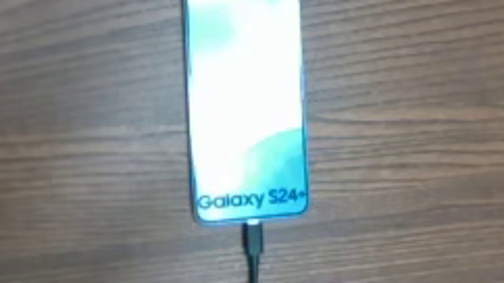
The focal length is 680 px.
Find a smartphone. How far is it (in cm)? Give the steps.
Position in the image: (242, 9)
Edge pixels: (189, 101), (303, 96)
Span in the image = sqrt((303 - 189)^2 + (101 - 96)^2) = 114 px
Physical span: about 7.5 cm
Distance = focal length * physical span / span in the image = 680 * 7.5 / 114 = 44.7 cm
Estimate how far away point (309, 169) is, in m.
0.46
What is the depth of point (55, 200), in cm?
41.1
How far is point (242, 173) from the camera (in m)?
0.44
